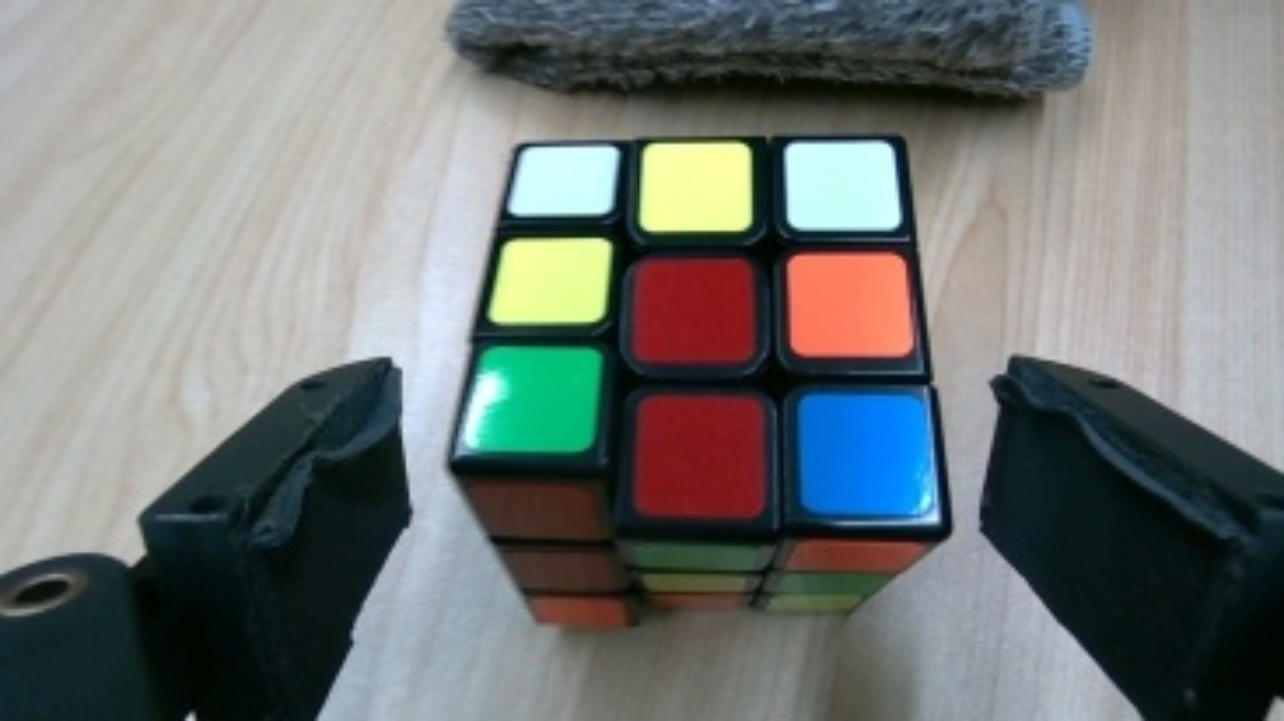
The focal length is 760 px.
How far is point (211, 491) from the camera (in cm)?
7.0
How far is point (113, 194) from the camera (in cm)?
19.7
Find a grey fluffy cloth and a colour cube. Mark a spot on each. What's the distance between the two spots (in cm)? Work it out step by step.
Grey fluffy cloth: at (1002, 47), depth ≈ 15.4 cm
Colour cube: at (697, 453), depth ≈ 8.0 cm
Difference in the image plane ≈ 10.4 cm
Depth difference = 15.4 − 8.0 = 7.4 cm
Total distance = √(difference in the image plane² + depth difference²) = √(10.4² + 7.4²) = 12.8 cm
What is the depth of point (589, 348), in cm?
8.6
